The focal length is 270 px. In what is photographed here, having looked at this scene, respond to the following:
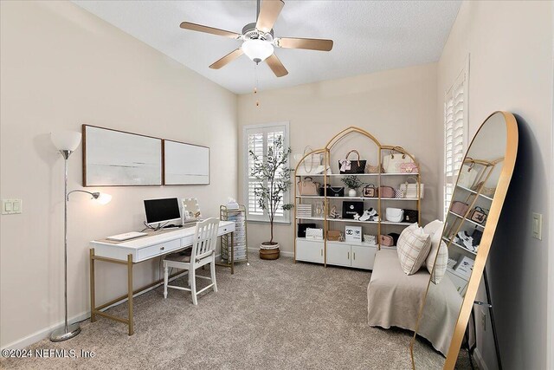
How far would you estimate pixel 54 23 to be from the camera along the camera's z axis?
2.40 metres

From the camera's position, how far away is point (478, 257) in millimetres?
1340

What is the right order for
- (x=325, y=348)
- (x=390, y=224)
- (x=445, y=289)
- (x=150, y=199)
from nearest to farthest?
1. (x=445, y=289)
2. (x=325, y=348)
3. (x=150, y=199)
4. (x=390, y=224)

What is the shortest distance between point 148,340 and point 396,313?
7.09ft

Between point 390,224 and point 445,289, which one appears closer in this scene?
point 445,289

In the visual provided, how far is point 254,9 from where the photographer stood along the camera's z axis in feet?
8.68

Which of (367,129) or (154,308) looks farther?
(367,129)

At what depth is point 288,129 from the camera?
4758mm

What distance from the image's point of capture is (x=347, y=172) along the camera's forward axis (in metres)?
4.11

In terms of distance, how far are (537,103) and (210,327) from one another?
9.12 ft

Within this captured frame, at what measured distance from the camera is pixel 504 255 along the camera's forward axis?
1585mm

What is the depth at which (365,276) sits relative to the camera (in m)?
3.77

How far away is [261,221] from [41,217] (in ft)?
10.6

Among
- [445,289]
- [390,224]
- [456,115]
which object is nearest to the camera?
[445,289]

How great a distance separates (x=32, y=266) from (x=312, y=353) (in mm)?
2444

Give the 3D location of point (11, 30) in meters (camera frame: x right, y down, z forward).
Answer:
(-2.12, -1.23, 2.13)

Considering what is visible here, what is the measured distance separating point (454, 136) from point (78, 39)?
3.88m

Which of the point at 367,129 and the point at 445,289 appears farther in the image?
the point at 367,129

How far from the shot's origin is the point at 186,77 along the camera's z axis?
3900mm

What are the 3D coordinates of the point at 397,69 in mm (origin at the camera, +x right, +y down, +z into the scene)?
(1819, -1734, 4023)

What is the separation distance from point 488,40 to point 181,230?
3.35 metres

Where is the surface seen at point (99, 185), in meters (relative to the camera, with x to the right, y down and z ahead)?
(-1.83, 0.00, 2.77)

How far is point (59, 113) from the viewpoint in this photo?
8.03 feet
